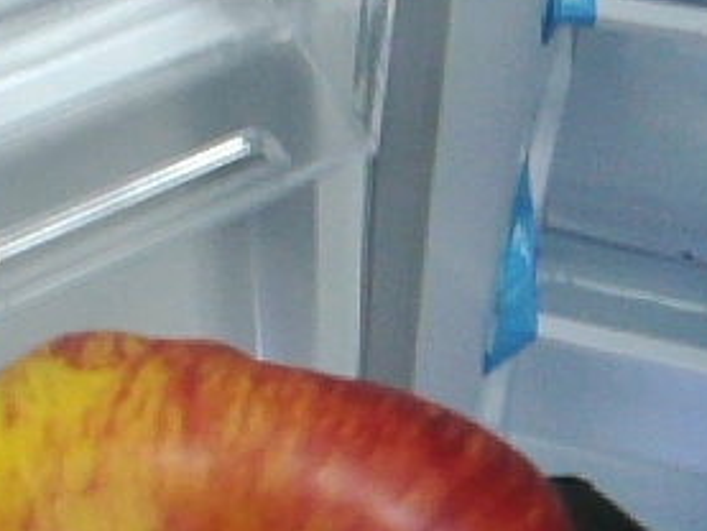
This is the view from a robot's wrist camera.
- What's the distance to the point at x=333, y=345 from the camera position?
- 49.4 cm
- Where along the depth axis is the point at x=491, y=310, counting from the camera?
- 83.6 cm
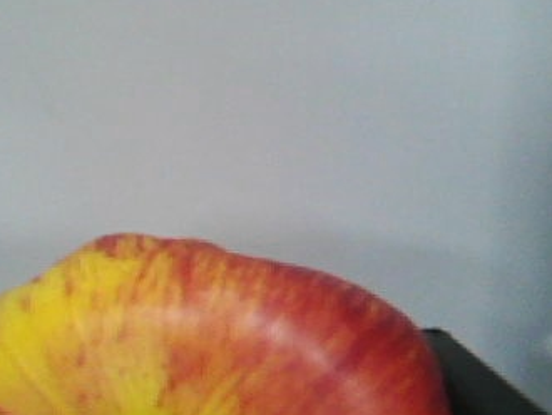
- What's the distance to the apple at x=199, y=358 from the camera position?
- 9.0 cm
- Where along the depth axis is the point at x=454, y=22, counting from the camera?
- 14.8 cm
